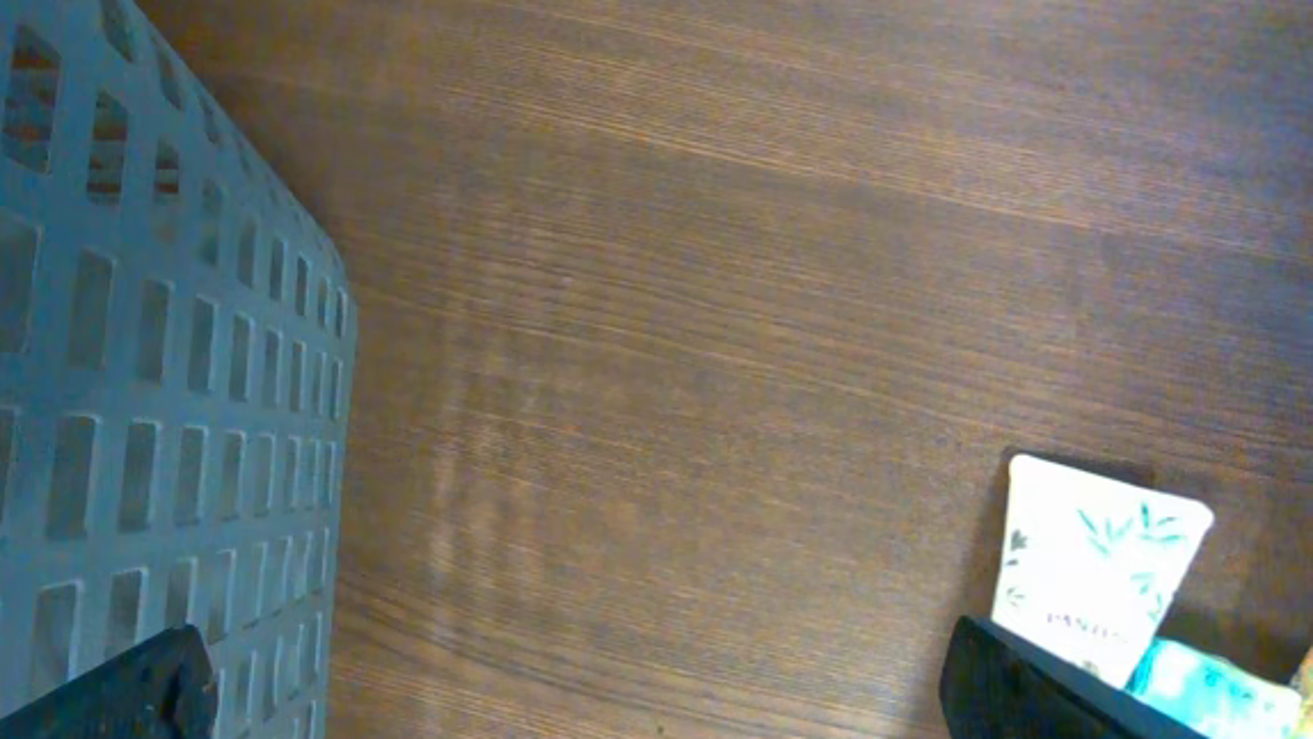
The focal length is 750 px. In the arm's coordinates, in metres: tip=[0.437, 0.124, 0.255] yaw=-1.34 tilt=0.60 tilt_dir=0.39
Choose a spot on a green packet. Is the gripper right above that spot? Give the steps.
Green packet: at (1238, 708)
Where the gripper would land: (641, 546)
Offset right in the image ≈ 0.245 m
Offset up in the image ≈ -0.061 m
Image right, in the arm's axes = (cos(yaw), sin(yaw)) = (cos(-1.34), sin(-1.34)) = (0.229, -0.973)
Image up, in the arm's axes = (-sin(yaw), cos(yaw)) = (0.973, 0.229)
Move = offset right · image right + offset up · image up = 0.245 · (0.229, -0.973) + (-0.061) · (0.973, 0.229) = (-0.003, -0.252) m
New position = tip + move = (0.437, 0.124) + (-0.003, -0.252) = (0.434, -0.128) m
Length of the move = √((-0.003)² + (-0.252)²) = 0.252 m
Lined up (within 0.02 m)? 0.252 ≥ 0.02, so no
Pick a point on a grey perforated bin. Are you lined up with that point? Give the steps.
Grey perforated bin: at (106, 431)
Where the gripper would land: (641, 546)
Offset right in the image ≈ -0.115 m
Offset up in the image ≈ 0.035 m
Image right, in the arm's axes = (cos(yaw), sin(yaw)) = (cos(-1.34), sin(-1.34)) = (0.229, -0.973)
Image up, in the arm's axes = (-sin(yaw), cos(yaw)) = (0.973, 0.229)
Move = offset right · image right + offset up · image up = -0.115 · (0.229, -0.973) + 0.035 · (0.973, 0.229) = (0.008, 0.120) m
New position = tip + move = (0.437, 0.124) + (0.008, 0.120) = (0.445, 0.244) m
Length of the move = √(0.008² + 0.120²) = 0.120 m
Lined up (within 0.02 m)? 0.120 ≥ 0.02, so no
